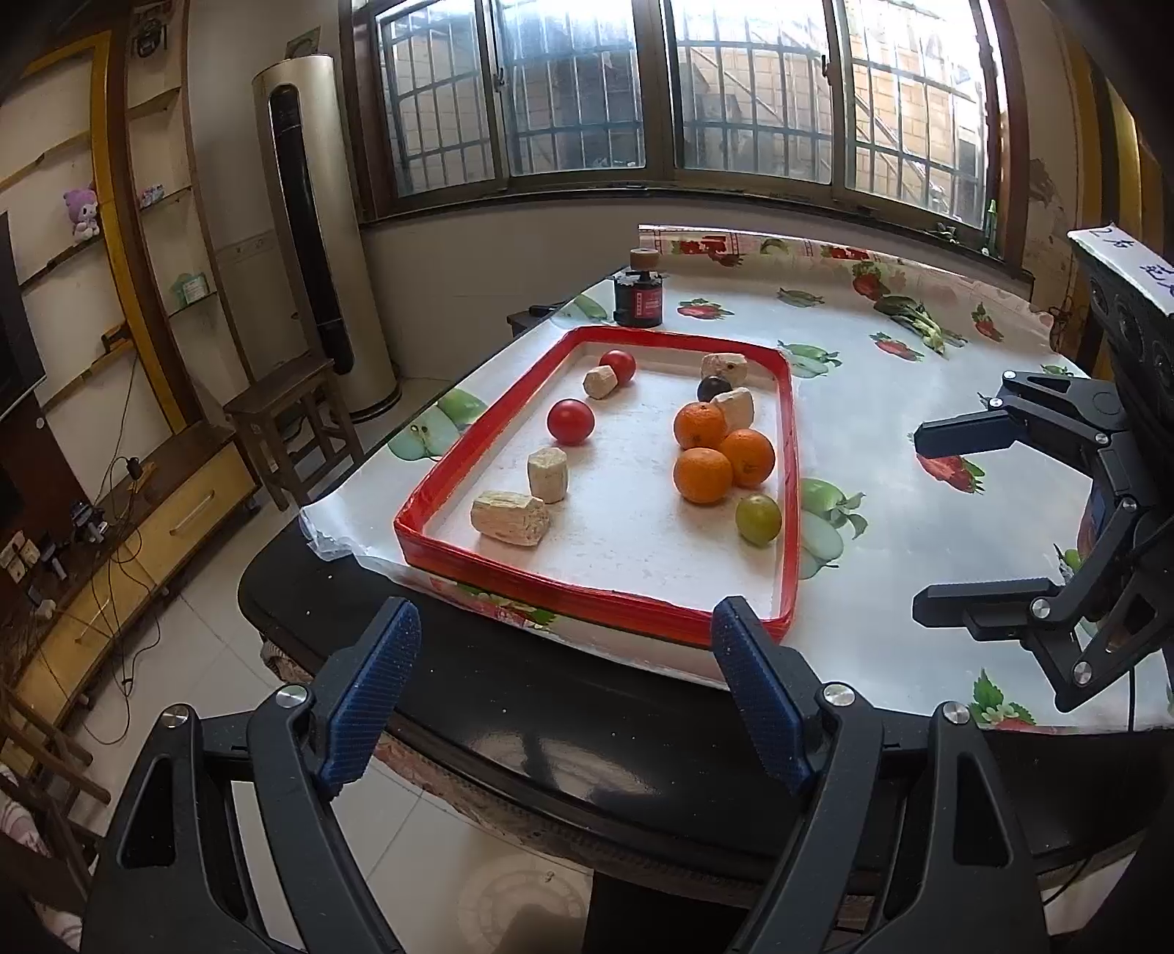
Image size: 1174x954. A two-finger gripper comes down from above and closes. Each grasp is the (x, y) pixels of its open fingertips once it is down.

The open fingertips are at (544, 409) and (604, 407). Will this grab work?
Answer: No

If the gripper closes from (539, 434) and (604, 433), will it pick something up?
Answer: Yes

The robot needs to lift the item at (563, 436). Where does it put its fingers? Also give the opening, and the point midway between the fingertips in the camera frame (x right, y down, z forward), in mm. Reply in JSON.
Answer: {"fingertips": [[533, 432], [611, 435]], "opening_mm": 56, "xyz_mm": [6, -34, 322]}

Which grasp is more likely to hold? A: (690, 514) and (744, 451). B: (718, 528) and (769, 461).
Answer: A

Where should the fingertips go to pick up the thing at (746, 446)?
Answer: [[668, 474], [747, 498]]

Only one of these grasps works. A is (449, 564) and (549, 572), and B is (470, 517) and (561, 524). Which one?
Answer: B

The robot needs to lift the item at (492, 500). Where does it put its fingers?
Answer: [[456, 525], [572, 528]]

